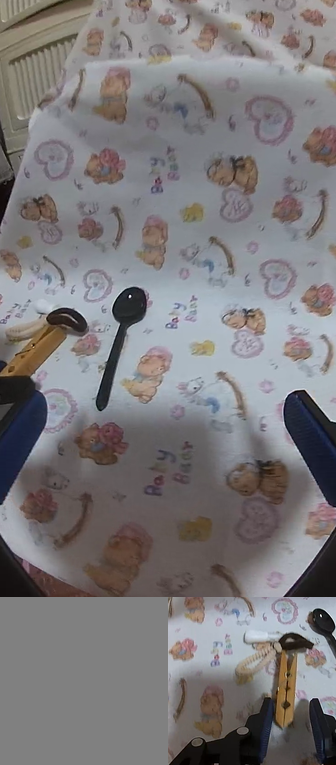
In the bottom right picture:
Comparing the wooden clothespin at [286, 686] and the point at [174, 639], the more distant object is the point at [174, 639].
Comparing the point at [325, 726] with the point at [186, 607], the nearer to the camera is the point at [325, 726].
The depth at the point at [302, 700] is 5.2 inches.
The distance from the camera to the point at [274, 741] comes out to 4.7 inches.
Going straight from the wooden clothespin at [286, 686] to the point at [274, 741] covers 1.9 inches.
Along the camera's viewing axis, the point at [284, 700] is 4.8 inches out.
